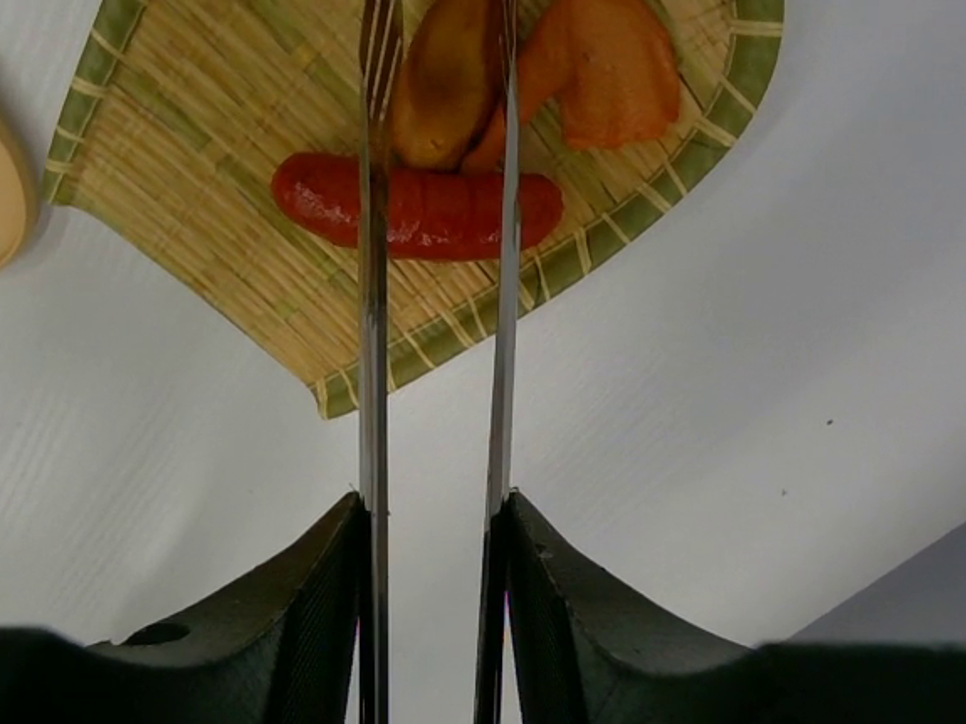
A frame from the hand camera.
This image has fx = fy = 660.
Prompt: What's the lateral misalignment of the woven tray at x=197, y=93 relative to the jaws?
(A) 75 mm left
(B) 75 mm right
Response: (A) 75 mm left

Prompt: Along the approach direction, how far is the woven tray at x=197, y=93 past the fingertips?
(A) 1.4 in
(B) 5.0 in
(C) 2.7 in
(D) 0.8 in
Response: (B) 5.0 in

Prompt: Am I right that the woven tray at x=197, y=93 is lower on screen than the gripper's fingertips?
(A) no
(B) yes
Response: (A) no

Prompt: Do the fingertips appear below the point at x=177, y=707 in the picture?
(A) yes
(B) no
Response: (B) no

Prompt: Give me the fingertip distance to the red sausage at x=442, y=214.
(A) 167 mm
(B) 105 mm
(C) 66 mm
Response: (B) 105 mm

